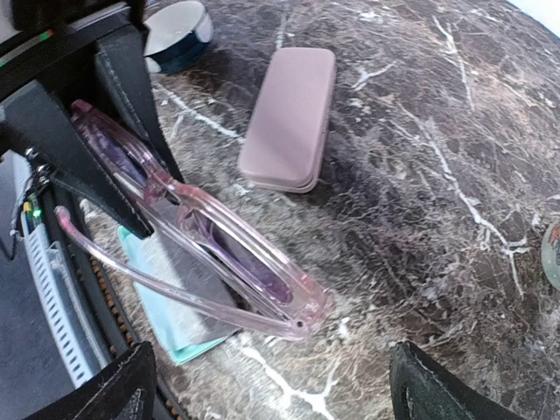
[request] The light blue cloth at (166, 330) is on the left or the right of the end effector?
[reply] With respect to the fingers, the light blue cloth at (166, 330) is located on the left.
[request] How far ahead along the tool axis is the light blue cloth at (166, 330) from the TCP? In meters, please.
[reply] Counting only the direction the gripper points, the light blue cloth at (166, 330) is ahead of the jaw tips by 0.116m.
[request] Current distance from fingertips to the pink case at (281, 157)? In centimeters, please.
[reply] Distance from the claw tips to the pink case at (281, 157) is estimated at 19.5cm.
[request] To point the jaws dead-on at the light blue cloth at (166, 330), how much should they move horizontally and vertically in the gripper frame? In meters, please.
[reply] Aligning the claw with the light blue cloth at (166, 330) in the gripper's own frame takes 0.098m left and 0.120m down.
